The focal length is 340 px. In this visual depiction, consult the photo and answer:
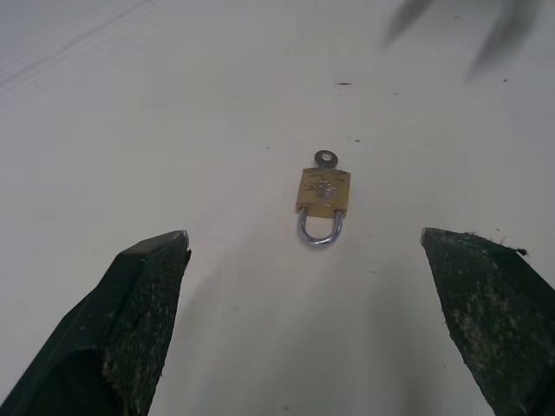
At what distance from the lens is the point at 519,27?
0.219 meters

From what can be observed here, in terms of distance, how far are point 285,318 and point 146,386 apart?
6.5cm

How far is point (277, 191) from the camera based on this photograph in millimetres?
163

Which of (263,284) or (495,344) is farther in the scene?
(263,284)

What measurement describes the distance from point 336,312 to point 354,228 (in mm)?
39

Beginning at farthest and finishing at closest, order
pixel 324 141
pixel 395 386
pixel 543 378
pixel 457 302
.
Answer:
pixel 324 141
pixel 395 386
pixel 457 302
pixel 543 378

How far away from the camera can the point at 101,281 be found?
67 millimetres

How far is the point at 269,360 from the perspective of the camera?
0.118 meters

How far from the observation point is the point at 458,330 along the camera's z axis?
0.082 metres

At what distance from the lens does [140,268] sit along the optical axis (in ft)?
0.231

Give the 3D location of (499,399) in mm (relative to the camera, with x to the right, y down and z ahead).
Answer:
(45, 38, 68)

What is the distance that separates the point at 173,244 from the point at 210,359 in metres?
0.050

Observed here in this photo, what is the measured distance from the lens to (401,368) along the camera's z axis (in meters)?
0.110

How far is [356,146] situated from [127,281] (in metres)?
0.137

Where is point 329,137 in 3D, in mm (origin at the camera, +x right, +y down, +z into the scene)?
(28, -39, 179)

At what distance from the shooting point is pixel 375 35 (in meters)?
0.228

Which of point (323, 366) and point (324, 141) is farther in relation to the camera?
point (324, 141)
